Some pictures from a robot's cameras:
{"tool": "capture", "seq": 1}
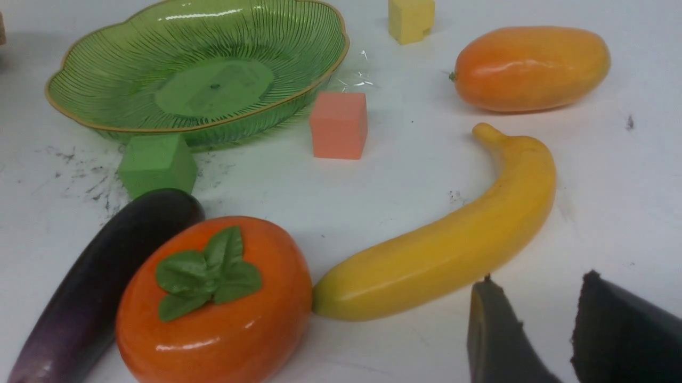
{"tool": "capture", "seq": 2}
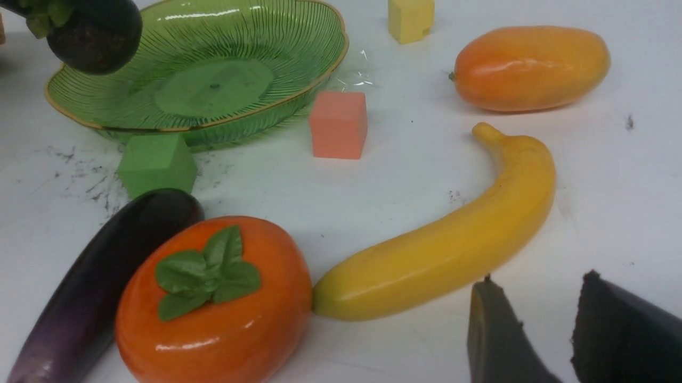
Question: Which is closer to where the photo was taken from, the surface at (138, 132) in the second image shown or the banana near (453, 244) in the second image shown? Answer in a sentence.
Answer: The banana near (453, 244) in the second image shown is closer.

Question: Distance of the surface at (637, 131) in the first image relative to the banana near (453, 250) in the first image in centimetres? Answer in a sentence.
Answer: I get 20.7 centimetres.

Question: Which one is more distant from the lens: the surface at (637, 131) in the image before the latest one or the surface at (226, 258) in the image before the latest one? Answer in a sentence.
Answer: The surface at (637, 131) in the image before the latest one is farther.

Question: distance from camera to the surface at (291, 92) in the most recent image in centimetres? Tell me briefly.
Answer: Roughly 42.8 centimetres from the viewpoint.

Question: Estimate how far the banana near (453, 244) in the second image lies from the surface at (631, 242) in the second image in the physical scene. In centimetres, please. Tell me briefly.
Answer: Roughly 11.5 centimetres in a straight line.

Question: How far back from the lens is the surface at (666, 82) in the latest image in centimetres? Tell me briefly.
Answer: 40.3 centimetres, roughly.

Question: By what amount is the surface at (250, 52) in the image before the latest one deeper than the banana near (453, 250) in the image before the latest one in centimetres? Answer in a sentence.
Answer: My estimate is 24.4 centimetres.

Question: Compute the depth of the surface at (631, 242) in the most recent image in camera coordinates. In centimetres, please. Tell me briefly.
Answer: Looks like 28.3 centimetres.

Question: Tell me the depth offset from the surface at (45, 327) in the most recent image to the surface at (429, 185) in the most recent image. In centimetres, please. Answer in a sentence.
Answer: Depth difference is 10.7 centimetres.

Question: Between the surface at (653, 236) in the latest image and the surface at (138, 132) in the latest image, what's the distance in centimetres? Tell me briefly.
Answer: About 33.2 centimetres apart.

